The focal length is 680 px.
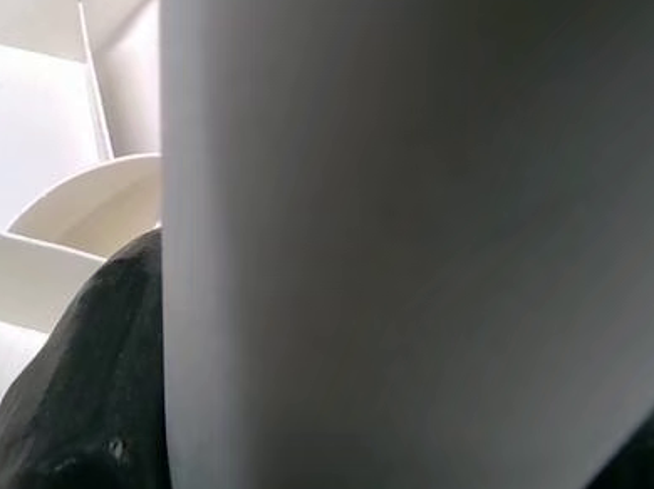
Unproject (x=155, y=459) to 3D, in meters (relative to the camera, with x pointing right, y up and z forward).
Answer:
(-0.015, -0.019, 0.061)

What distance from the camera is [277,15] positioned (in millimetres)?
46

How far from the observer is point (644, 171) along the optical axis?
0.174 feet

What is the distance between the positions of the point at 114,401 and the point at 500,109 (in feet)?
0.131

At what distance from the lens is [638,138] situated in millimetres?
51

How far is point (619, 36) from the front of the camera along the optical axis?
45 mm

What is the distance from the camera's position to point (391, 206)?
2.03 inches

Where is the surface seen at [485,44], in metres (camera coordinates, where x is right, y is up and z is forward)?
(0.010, 0.013, 0.045)

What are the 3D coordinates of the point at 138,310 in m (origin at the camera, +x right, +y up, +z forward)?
(-0.019, -0.007, 0.067)

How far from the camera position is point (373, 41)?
45 millimetres

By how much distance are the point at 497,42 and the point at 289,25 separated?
1.4 centimetres

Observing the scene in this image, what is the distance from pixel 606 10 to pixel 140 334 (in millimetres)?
48

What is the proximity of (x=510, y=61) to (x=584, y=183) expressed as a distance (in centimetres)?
1.2

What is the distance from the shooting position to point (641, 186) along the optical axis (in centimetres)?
5.4

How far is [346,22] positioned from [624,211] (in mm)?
27

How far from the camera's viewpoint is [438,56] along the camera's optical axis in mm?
45

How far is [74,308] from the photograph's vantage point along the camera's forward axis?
0.069 meters
